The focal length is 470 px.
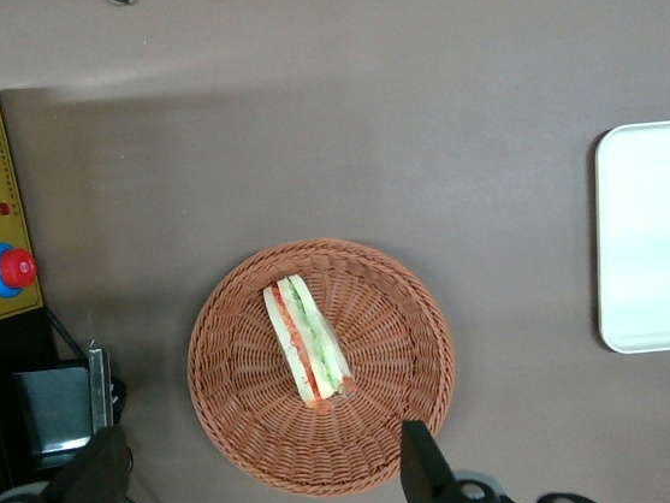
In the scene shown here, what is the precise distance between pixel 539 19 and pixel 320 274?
37.7 cm

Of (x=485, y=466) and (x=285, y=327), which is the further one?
(x=485, y=466)

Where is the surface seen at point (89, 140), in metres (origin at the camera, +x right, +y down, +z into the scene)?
(-0.287, -0.130, 0.544)

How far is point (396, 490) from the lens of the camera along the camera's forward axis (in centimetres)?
57.5

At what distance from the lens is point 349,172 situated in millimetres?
546

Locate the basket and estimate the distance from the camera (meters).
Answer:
(254, 422), 0.553 meters

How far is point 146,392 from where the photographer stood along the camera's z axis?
567 millimetres

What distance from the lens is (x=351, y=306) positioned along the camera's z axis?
21.39 inches

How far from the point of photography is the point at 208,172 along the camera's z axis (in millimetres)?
547

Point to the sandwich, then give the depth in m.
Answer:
[306,337], 0.469 m

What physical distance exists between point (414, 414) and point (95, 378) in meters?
0.36

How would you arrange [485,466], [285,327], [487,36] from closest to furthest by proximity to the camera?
[285,327], [487,36], [485,466]

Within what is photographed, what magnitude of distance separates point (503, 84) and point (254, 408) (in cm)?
47.7

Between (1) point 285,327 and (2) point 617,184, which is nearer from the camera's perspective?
(1) point 285,327

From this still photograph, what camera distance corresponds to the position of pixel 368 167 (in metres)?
0.55

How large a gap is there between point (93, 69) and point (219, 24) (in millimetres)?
155

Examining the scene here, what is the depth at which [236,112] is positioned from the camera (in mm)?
542

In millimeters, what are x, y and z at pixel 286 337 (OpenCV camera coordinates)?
(-49, 88, 475)

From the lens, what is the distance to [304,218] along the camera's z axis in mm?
550
